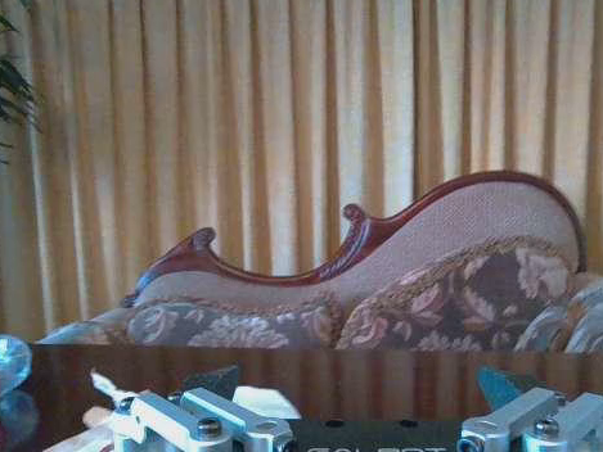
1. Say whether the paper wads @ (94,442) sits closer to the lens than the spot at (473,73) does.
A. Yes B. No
A. Yes
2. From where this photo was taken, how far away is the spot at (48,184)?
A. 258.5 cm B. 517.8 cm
A. 258.5 cm
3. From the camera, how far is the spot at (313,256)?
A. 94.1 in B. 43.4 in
A. 94.1 in
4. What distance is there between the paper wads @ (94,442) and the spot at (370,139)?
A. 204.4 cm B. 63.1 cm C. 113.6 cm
A. 204.4 cm
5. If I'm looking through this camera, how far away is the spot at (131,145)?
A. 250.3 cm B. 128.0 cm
A. 250.3 cm
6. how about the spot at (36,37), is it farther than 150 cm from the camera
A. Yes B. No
A. Yes
